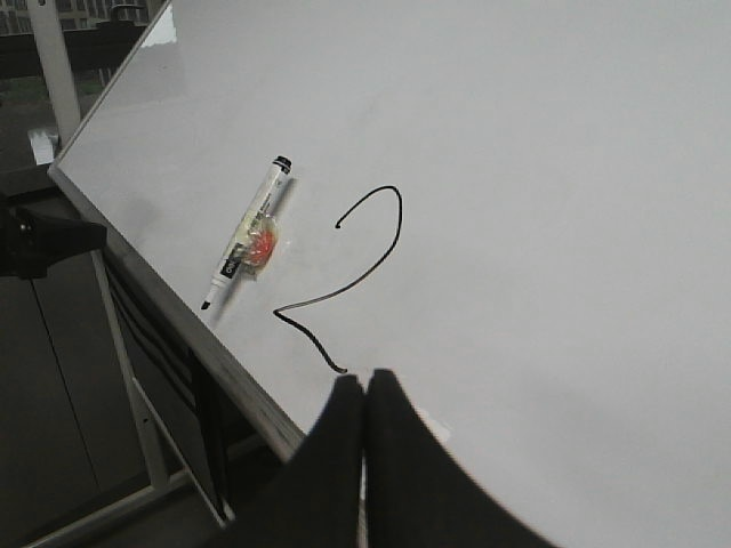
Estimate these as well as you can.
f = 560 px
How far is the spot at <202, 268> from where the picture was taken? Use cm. 50 centimetres.
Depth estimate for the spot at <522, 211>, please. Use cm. 33 centimetres.
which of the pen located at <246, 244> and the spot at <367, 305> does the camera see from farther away The pen located at <246, 244>.
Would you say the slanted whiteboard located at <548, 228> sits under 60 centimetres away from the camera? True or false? True.
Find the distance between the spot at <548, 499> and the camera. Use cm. 26 centimetres.
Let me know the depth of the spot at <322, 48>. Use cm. 54 centimetres.
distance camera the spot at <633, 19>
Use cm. 34 centimetres.
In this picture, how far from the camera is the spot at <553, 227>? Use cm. 31 centimetres.
